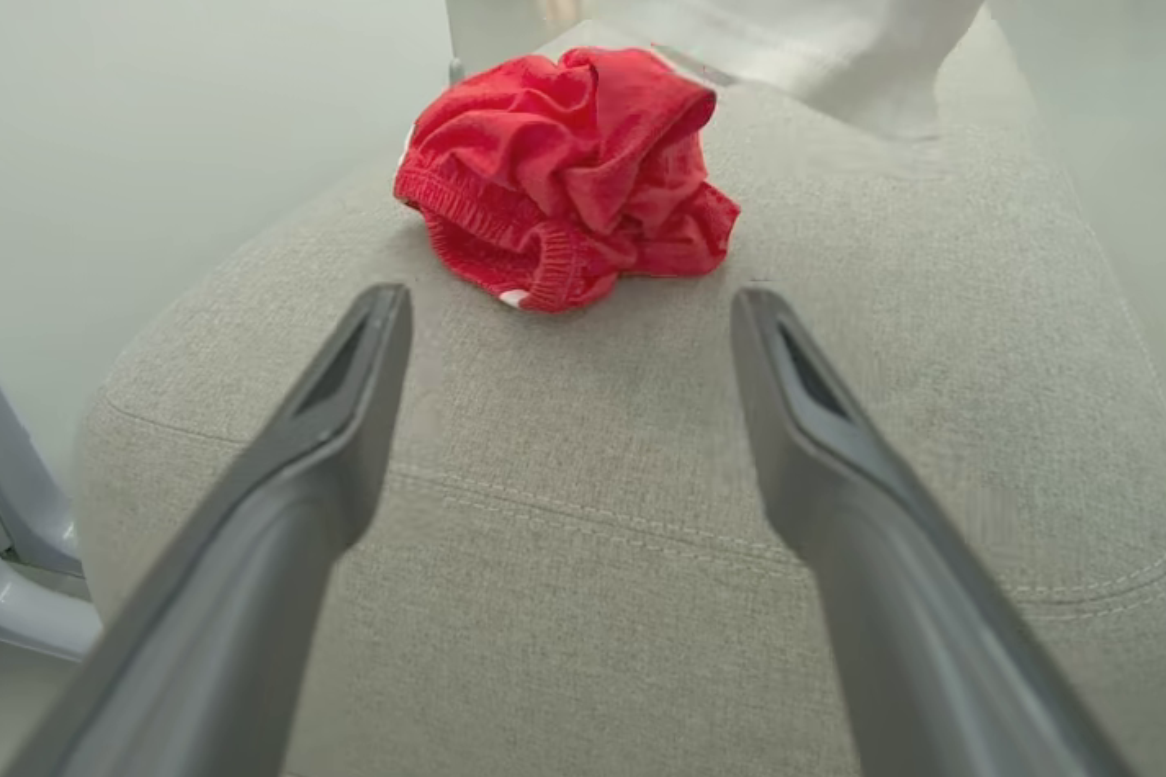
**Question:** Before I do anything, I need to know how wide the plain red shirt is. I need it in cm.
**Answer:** around 14.7 cm

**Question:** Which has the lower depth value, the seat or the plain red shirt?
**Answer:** the seat

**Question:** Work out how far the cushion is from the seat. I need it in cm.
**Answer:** around 6.1 cm

